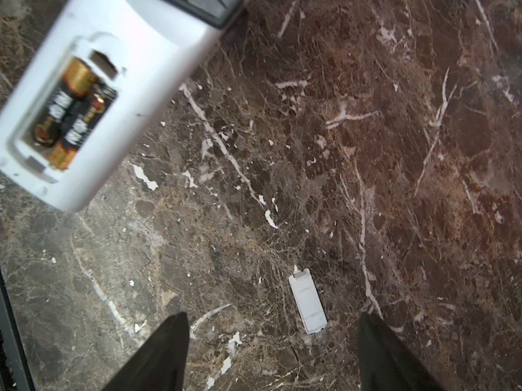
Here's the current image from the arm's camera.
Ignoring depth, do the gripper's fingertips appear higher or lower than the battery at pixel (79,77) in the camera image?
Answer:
Lower
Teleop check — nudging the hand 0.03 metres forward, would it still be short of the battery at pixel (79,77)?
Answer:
Yes
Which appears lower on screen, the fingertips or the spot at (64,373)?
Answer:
The spot at (64,373)
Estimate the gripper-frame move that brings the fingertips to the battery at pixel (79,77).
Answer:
0.078 metres to the left, 0.074 metres up and 0.056 metres forward
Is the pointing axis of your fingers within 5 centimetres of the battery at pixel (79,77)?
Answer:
No
